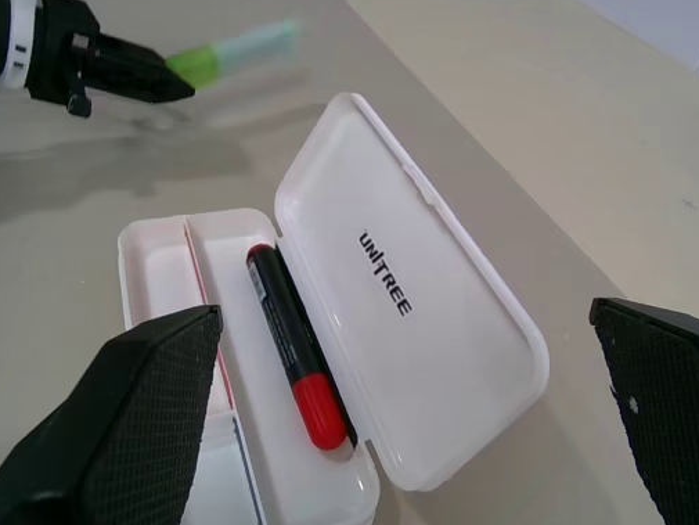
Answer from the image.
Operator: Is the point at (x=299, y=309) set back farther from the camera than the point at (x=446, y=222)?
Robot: yes
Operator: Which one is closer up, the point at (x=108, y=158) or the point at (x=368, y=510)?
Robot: the point at (x=368, y=510)
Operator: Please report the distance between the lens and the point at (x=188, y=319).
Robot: approx. 0.09 metres
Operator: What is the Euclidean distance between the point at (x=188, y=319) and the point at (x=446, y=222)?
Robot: approx. 0.16 metres
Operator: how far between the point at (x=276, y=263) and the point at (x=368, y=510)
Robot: approx. 0.14 metres
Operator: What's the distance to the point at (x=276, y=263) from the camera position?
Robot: approx. 0.31 metres
